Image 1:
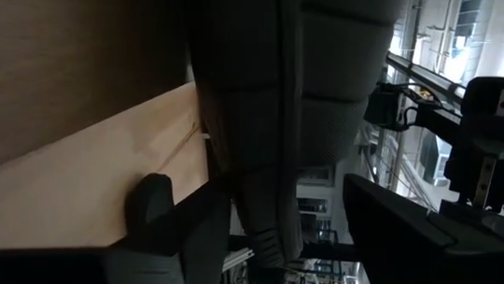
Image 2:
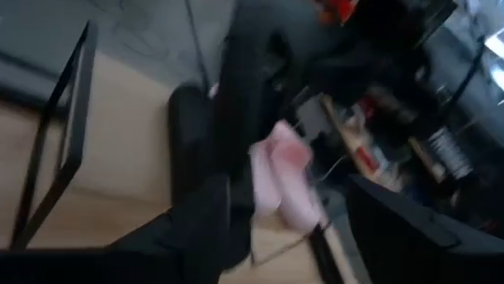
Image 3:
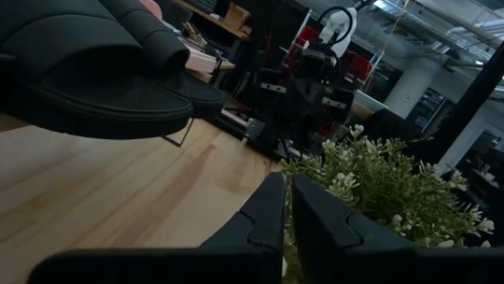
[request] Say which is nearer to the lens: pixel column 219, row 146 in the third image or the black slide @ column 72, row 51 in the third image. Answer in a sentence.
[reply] In the comparison between pixel column 219, row 146 in the third image and the black slide @ column 72, row 51 in the third image, the closer to the camera is the black slide @ column 72, row 51 in the third image.
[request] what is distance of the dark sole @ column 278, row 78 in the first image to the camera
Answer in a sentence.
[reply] Along the camera's viewing axis, the dark sole @ column 278, row 78 in the first image is 8.3 cm out.
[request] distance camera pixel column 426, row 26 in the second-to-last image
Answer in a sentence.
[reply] The camera is separated from pixel column 426, row 26 in the second-to-last image by 26.6 cm.
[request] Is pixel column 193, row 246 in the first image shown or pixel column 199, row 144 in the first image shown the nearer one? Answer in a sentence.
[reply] Comparing pixel column 193, row 246 in the first image shown with pixel column 199, row 144 in the first image shown, the nearer to the camera is pixel column 193, row 246 in the first image shown.
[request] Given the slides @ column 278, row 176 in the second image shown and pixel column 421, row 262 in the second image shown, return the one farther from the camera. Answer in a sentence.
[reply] Between pixel column 421, row 262 in the second image shown and the slides @ column 278, row 176 in the second image shown, the one that lies farther from the camera is the slides @ column 278, row 176 in the second image shown.
